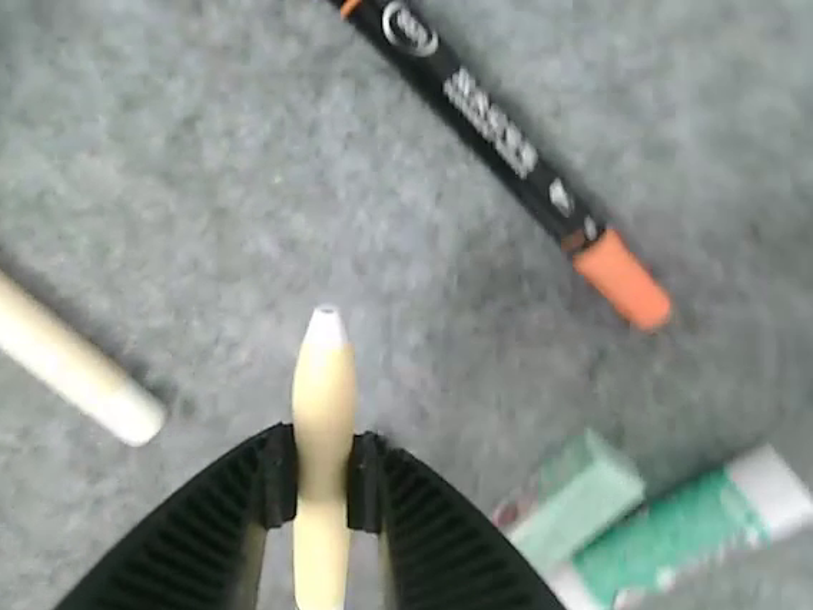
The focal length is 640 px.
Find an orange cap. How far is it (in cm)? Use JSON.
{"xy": [624, 281], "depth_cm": 14.6}
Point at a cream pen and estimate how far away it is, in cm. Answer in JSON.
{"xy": [322, 401], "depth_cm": 11.7}
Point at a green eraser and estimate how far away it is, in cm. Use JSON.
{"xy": [570, 501], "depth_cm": 16.8}
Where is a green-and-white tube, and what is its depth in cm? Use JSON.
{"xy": [677, 523], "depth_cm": 17.0}
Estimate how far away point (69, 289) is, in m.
0.158
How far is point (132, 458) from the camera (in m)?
0.179
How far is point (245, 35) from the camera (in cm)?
13.3
